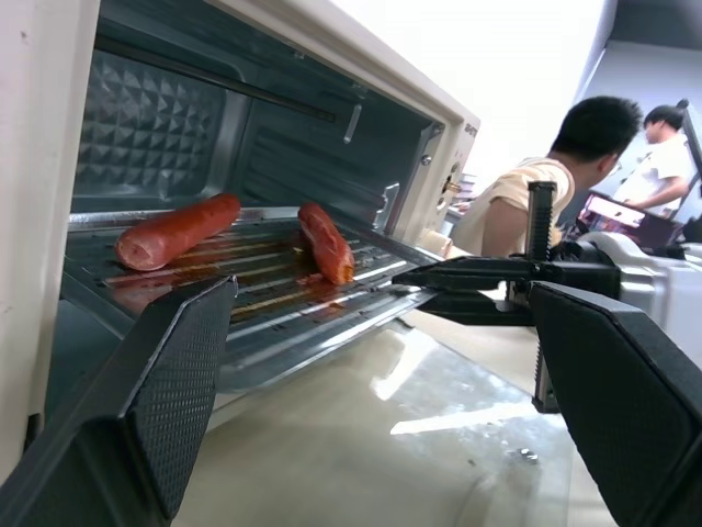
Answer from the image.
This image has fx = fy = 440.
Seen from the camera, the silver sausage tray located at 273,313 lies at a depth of 207 millimetres.
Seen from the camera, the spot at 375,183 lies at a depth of 385 millimetres.
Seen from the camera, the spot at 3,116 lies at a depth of 99 millimetres.
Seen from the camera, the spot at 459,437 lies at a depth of 284 millimetres.
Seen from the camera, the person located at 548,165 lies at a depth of 1046 millimetres.
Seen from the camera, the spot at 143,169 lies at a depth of 378 millimetres.
